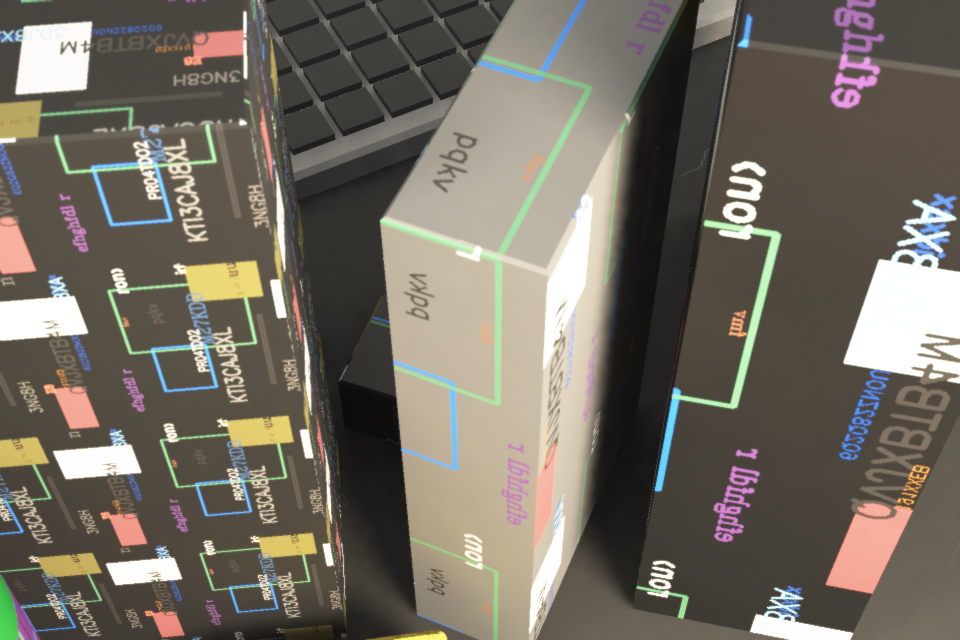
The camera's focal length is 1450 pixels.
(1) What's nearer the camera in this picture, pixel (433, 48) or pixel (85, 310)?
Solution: It's pixel (85, 310).
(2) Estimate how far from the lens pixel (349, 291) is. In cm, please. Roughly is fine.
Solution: Approximately 48 centimetres.
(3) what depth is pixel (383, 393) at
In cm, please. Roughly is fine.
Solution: About 43 centimetres from the camera.
